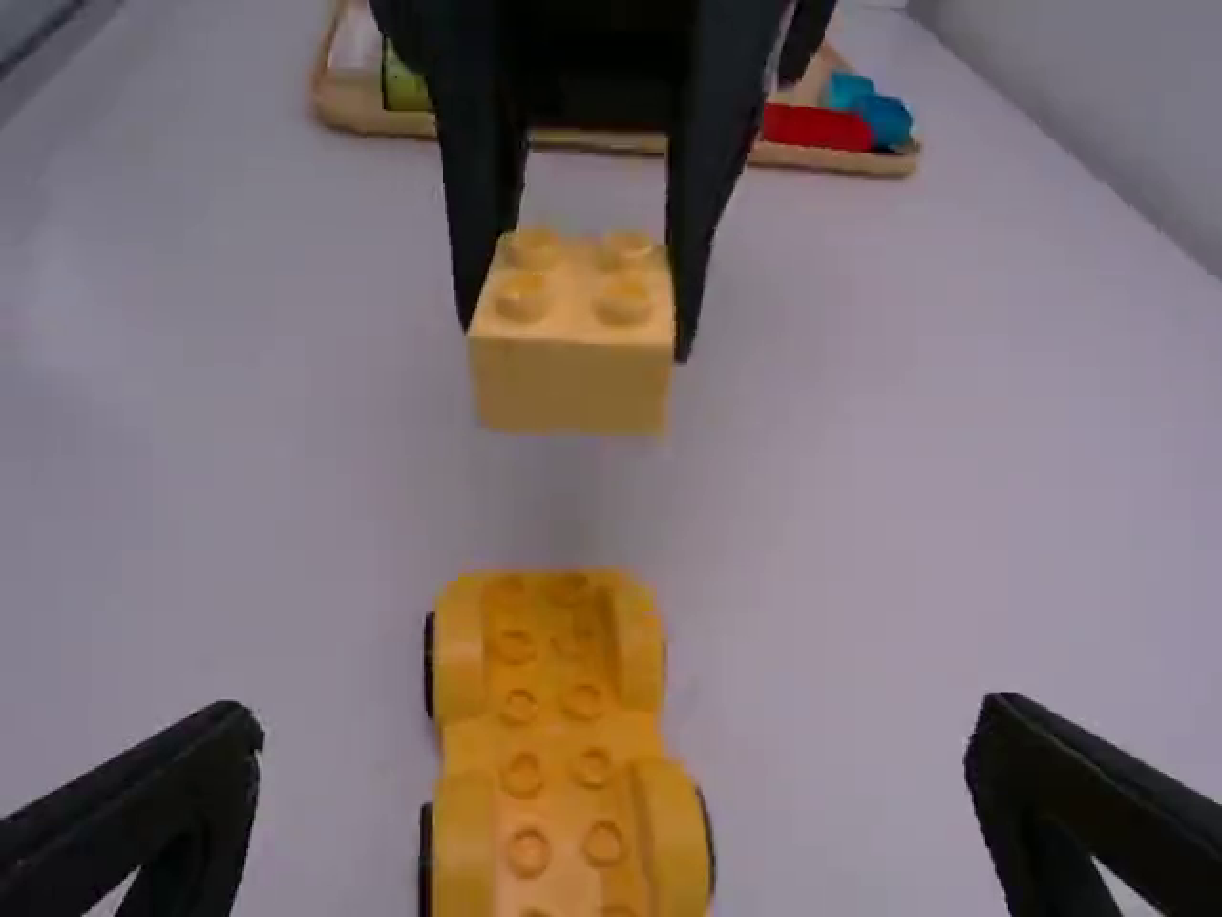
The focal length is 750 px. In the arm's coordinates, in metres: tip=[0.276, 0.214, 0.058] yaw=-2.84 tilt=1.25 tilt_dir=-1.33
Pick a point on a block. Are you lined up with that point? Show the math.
Block: pixel (575, 379)
Where the gripper would land if lowered vertically: (559, 909)
Offset right in the image ≈ -0.010 m, after correcting for the viewing angle (in raw pixels, the point is right of the landing spot)
Offset up in the image ≈ 0.049 m
Image right, in the arm's axes = (cos(yaw), sin(yaw)) = (cos(-2.84), sin(-2.84)) = (-0.955, -0.297)
Image up, in the arm's axes = (-sin(yaw), cos(yaw)) = (0.297, -0.955)
Move = offset right · image right + offset up · image up = -0.010 · (-0.955, -0.297) + 0.049 · (0.297, -0.955) = (0.024, -0.044) m
New position = tip + move = (0.276, 0.214) + (0.024, -0.044) = (0.300, 0.170) m
Length of the move = √(0.024² + (-0.044)²) = 0.050 m
Lined up (within 0.02 m)? 0.050 ≥ 0.02, so no
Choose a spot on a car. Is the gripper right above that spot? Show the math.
Car: pixel (556, 767)
Where the gripper would land if lowered vertically: (559, 909)
Offset right in the image ≈ -0.002 m
Offset up in the image ≈ 0.029 m
Image right, in the arm's axes = (cos(yaw), sin(yaw)) = (cos(-2.84), sin(-2.84)) = (-0.955, -0.297)
Image up, in the arm's axes = (-sin(yaw), cos(yaw)) = (0.297, -0.955)
Move = offset right · image right + offset up · image up = -0.002 · (-0.955, -0.297) + 0.029 · (0.297, -0.955) = (0.011, -0.027) m
New position = tip + move = (0.276, 0.214) + (0.011, -0.027) = (0.287, 0.187) m
Length of the move = √(0.011² + (-0.027)²) = 0.029 m
Lined up (within 0.02 m)? 0.029 ≥ 0.02, so no
